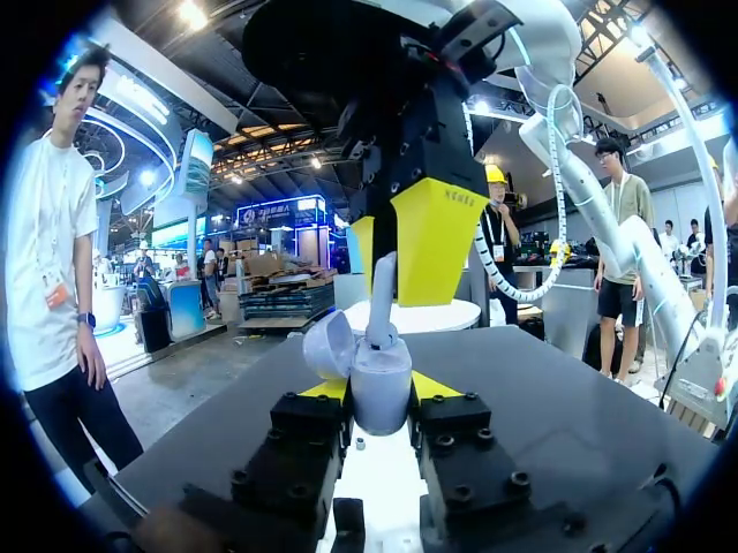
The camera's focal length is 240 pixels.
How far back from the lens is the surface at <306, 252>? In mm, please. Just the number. 5300
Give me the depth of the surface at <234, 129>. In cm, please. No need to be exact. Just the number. 284
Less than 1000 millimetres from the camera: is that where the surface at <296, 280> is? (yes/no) no
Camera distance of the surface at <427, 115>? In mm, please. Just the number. 63
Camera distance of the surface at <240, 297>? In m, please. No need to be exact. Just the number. 2.87
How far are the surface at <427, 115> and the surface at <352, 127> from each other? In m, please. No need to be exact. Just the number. 0.06
